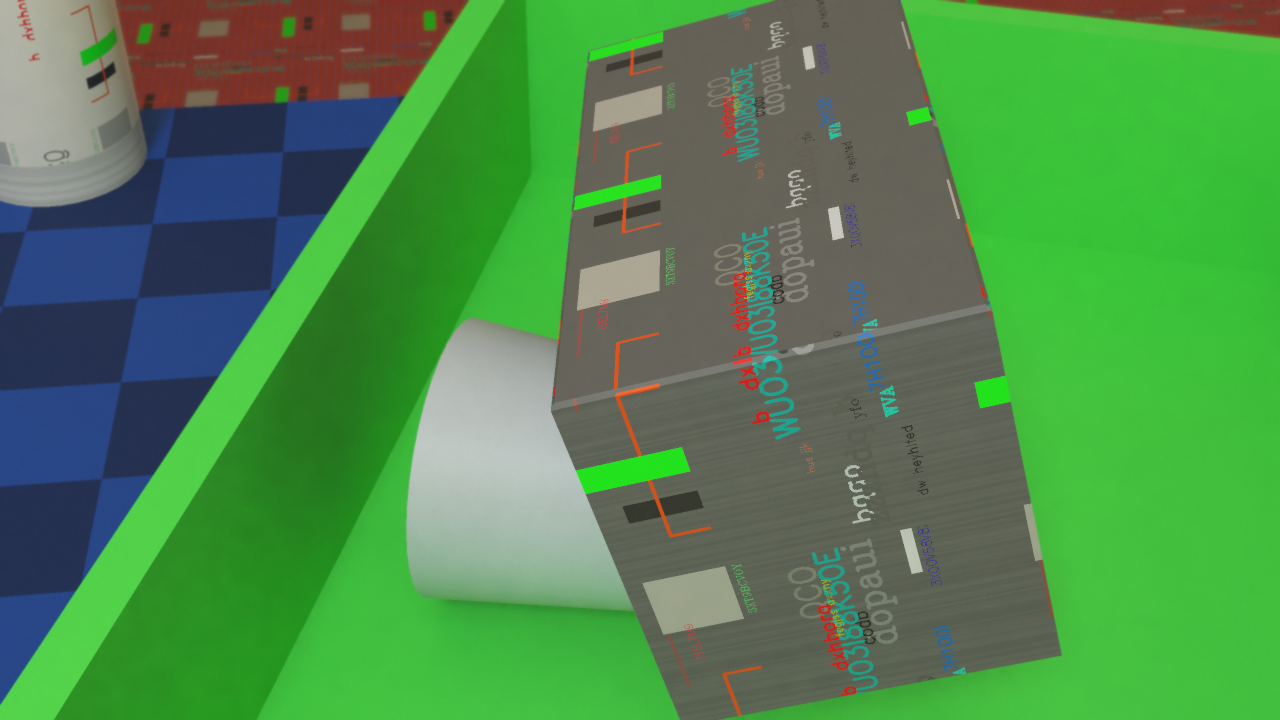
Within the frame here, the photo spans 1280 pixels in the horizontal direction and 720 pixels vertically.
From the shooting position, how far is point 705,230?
0.875 ft

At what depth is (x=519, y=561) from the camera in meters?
0.331

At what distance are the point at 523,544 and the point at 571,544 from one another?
0.010 meters

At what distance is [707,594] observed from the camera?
0.261m

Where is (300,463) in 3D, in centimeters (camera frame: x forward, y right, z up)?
(34.4, -7.5, -2.3)

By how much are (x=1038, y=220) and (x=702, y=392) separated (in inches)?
10.75

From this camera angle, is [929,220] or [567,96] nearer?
[929,220]

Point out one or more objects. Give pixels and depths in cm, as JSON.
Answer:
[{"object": "box", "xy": [790, 367], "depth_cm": 23.3}]

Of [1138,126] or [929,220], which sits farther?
[1138,126]

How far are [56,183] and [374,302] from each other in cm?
17.2

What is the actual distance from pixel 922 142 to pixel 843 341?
0.055 meters

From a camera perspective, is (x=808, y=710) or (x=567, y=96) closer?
(x=808, y=710)

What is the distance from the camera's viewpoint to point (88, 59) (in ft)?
1.563

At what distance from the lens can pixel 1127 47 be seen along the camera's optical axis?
1.440ft

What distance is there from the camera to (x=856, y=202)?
10.22 inches

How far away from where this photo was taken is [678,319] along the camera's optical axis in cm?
24.7

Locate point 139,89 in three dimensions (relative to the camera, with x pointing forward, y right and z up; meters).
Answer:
(2.318, -0.743, 0.402)

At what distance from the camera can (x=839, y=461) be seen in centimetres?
24.4
